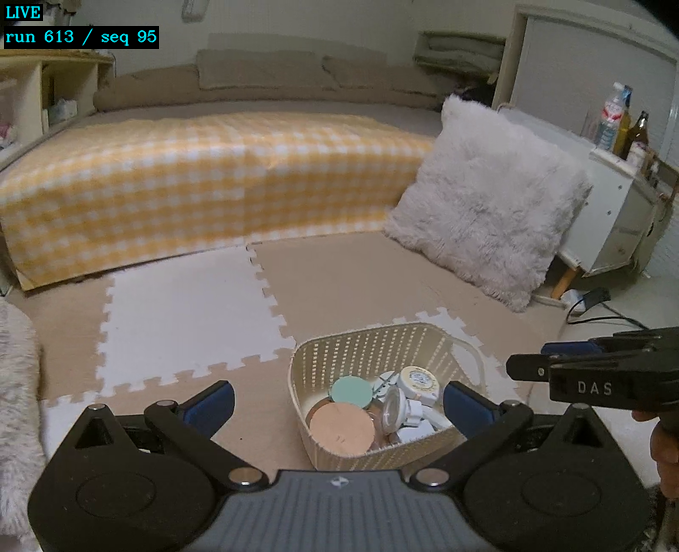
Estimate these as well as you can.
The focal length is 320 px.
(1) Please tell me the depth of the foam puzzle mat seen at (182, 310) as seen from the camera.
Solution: 45.6cm
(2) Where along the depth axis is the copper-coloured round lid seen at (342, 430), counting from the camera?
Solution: 30.3cm
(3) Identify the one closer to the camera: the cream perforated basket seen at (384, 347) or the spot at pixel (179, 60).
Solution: the cream perforated basket seen at (384, 347)
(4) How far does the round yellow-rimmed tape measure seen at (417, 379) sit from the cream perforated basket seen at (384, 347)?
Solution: 5.6cm
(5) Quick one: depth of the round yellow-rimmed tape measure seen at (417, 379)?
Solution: 36.7cm
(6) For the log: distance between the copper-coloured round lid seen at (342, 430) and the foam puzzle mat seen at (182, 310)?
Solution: 31.6cm
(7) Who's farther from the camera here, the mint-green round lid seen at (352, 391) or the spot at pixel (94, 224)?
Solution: the spot at pixel (94, 224)
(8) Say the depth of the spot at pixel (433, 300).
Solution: 55.9cm
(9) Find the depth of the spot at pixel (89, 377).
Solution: 33.2cm
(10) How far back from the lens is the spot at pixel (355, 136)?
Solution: 57.0cm
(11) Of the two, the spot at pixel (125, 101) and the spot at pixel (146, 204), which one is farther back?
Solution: the spot at pixel (125, 101)
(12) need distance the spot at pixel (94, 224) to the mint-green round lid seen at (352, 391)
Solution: 51.2cm
